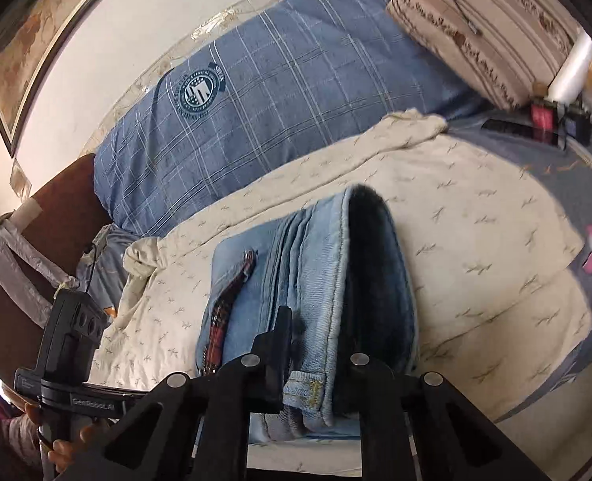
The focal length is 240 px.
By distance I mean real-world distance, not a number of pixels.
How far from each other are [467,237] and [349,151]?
0.299m

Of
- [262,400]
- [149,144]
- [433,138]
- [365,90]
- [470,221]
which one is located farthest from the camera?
[149,144]

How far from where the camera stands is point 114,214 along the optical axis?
27.12 inches

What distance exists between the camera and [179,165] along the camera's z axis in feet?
1.951

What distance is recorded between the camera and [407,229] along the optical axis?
246 mm

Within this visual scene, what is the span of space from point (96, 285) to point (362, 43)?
931 mm

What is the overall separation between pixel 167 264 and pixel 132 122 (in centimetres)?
47.0

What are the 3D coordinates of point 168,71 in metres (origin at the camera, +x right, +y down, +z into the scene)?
(-0.387, -0.512, 0.536)

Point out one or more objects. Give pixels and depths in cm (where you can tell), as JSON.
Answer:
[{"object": "waistband", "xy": [317, 334]}, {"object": "dark headboard", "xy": [51, 203]}, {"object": "blue checked pillow", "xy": [281, 108], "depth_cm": 50.7}]

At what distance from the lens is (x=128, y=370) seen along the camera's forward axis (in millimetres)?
321

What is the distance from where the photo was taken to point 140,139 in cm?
58.4

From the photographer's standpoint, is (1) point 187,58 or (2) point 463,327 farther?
(1) point 187,58

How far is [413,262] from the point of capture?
0.219 m

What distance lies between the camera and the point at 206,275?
0.403 metres

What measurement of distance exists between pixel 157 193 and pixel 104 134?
504mm

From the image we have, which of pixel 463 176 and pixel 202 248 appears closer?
pixel 463 176

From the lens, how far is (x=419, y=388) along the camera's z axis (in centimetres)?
6.2

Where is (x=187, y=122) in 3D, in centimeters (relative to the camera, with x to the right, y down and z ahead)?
(-28.7, -31.3, 55.1)
